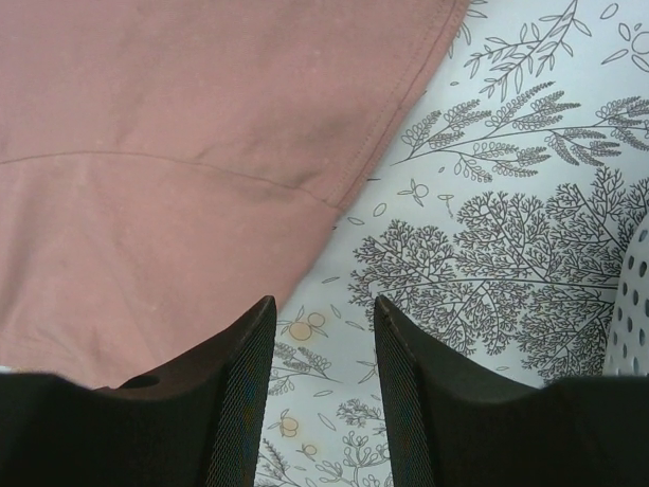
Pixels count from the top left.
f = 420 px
Farther one, pixel [188, 304] or pixel [555, 97]?
Pixel [188, 304] lies farther out.
Let me know the depth of pixel [35, 271].
Pixel [35, 271] sits about 9.0 inches away.
Tell me which of pixel [141, 210] and pixel [65, 361] sits nearer to the lens.
That's pixel [141, 210].
Is pixel [67, 252] less than 13 inches out from the lens?
yes
How far does the camera sit from pixel [4, 281]?
That's 9.2 inches.
